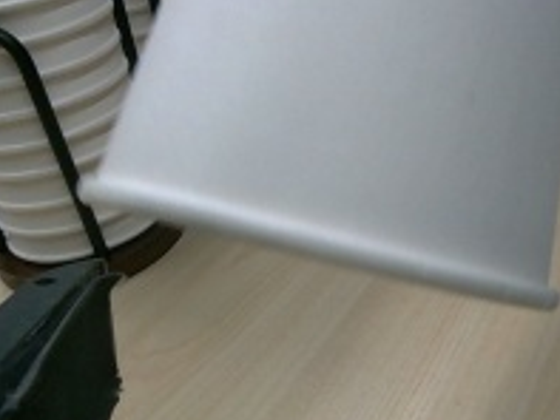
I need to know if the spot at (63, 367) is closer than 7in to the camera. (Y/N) Y
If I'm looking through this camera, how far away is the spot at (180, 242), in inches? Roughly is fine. 13
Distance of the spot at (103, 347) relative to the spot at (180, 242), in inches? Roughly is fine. 9
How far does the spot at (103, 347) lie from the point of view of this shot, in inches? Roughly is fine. 4
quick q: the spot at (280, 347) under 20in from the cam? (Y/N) Y
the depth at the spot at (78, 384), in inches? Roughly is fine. 3
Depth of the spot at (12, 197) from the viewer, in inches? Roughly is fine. 11
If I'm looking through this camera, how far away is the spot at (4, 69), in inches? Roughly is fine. 10
